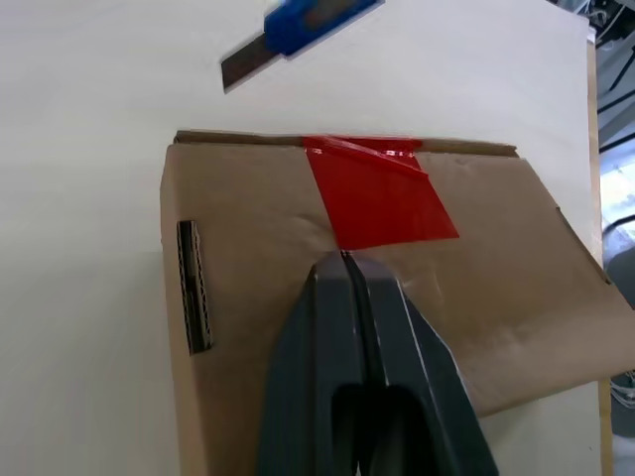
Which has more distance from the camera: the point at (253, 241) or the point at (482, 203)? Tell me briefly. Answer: Farther: the point at (482, 203)
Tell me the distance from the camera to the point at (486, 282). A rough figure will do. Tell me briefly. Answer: Close to 118 mm.
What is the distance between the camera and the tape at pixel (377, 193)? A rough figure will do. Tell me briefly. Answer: Close to 127 mm.
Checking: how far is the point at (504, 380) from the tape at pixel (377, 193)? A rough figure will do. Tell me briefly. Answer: Just about 65 mm.
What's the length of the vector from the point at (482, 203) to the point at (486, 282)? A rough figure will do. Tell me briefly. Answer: Just about 34 mm.
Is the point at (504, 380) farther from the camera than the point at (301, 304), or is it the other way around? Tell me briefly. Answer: The point at (504, 380) is deeper.
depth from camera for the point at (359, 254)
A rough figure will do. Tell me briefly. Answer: About 111 mm from the camera.
